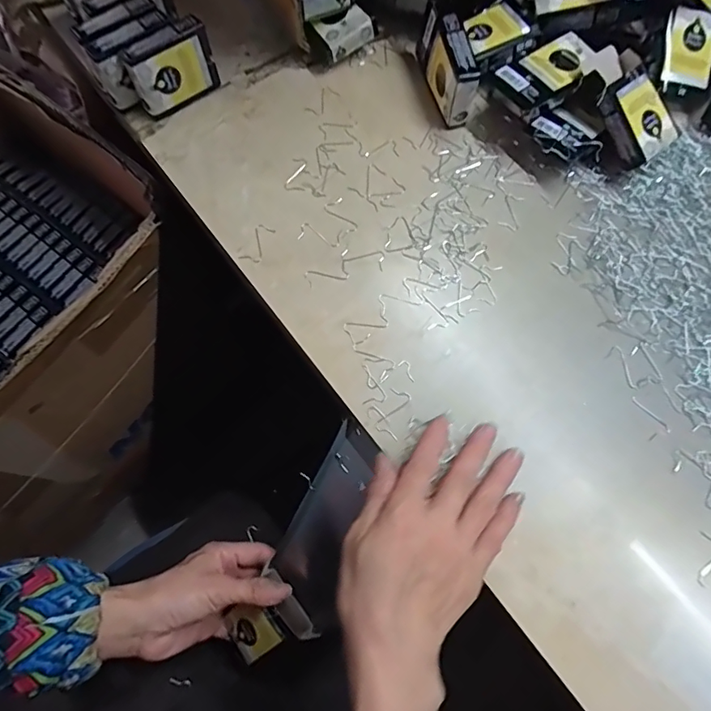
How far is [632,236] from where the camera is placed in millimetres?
405

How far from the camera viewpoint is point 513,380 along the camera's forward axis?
0.360 meters

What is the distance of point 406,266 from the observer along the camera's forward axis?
0.392 metres

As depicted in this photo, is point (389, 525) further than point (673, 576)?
No

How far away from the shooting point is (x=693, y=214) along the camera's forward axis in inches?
16.28

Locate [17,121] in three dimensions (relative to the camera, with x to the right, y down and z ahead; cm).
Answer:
(-44.0, -30.5, 61.9)

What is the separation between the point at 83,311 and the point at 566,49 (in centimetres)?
48.5

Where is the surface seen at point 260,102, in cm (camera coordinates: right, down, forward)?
(-9.0, -23.9, 44.9)

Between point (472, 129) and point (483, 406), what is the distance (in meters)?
0.262

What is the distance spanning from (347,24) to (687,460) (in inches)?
18.20

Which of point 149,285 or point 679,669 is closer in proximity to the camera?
point 679,669

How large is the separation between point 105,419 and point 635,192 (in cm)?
60.8

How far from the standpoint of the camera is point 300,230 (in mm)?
399

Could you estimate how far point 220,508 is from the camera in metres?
0.548

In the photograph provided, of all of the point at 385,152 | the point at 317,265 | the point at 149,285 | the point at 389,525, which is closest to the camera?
the point at 389,525

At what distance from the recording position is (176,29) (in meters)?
0.399

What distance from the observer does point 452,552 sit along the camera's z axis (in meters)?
0.292

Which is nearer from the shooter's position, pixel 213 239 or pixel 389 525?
pixel 389 525

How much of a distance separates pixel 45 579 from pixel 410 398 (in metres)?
0.287

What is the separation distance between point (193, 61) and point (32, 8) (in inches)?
8.39

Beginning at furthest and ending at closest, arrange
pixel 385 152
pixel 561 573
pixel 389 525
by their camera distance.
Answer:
pixel 385 152, pixel 561 573, pixel 389 525

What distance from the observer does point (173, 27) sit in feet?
1.313

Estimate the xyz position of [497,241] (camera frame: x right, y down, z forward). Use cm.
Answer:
(12.0, -9.6, 40.1)
